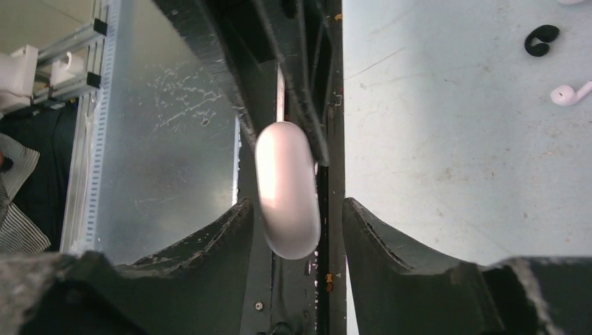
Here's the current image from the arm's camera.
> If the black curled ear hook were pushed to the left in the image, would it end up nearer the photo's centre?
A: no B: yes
B: yes
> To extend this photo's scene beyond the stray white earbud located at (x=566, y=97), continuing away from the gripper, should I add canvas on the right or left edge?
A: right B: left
A: right
